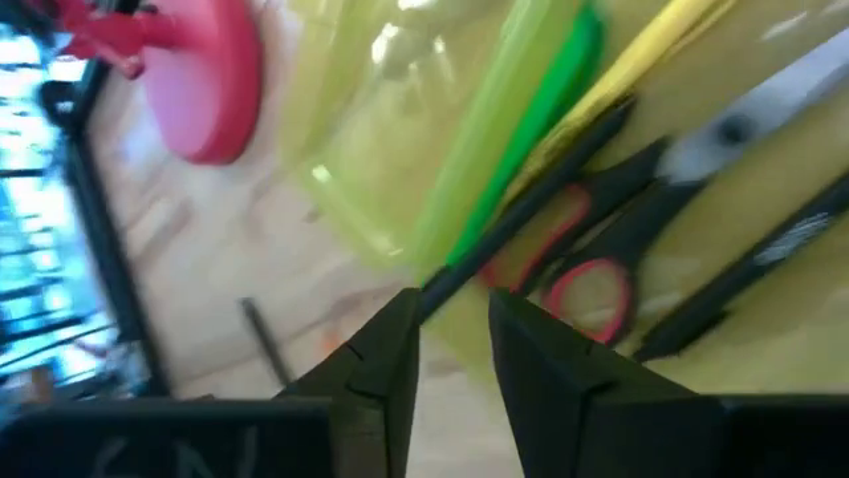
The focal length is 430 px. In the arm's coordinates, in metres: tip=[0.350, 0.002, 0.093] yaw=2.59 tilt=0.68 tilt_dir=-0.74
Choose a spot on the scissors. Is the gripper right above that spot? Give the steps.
Scissors: at (661, 177)
Where the gripper would land: (591, 240)
Offset right in the image ≈ 0.024 m
Offset up in the image ≈ 0.029 m
Image right, in the arm's axes = (cos(yaw), sin(yaw)) = (cos(2.59), sin(2.59)) = (-0.852, 0.524)
Image up, in the arm's axes = (-sin(yaw), cos(yaw)) = (-0.524, -0.852)
Move = offset right × image right + offset up × image up = 0.024 × (-0.852, 0.524) + 0.029 × (-0.524, -0.852) = (-0.036, -0.012) m
New position = tip + move = (0.350, 0.002) + (-0.036, -0.012) = (0.314, -0.010) m
Distance to move = √((-0.036)² + (-0.012)²) = 0.038 m
Lined up (within 0.02 m)? 0.038 ≥ 0.02, so no
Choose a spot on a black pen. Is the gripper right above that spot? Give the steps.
Black pen: at (699, 314)
Where the gripper would land: (591, 240)
Offset right in the image ≈ 0.043 m
Offset up in the image ≈ -0.023 m
Image right, in the arm's axes = (cos(yaw), sin(yaw)) = (cos(2.59), sin(2.59)) = (-0.852, 0.524)
Image up, in the arm's axes = (-sin(yaw), cos(yaw)) = (-0.524, -0.852)
Move = offset right × image right + offset up × image up = 0.043 × (-0.852, 0.524) + (-0.023) × (-0.524, -0.852) = (-0.025, 0.042) m
New position = tip + move = (0.350, 0.002) + (-0.025, 0.042) = (0.325, 0.044) m
Distance to move = √((-0.025)² + 0.042²) = 0.049 m
Lined up (within 0.02 m)? 0.049 ≥ 0.02, so no
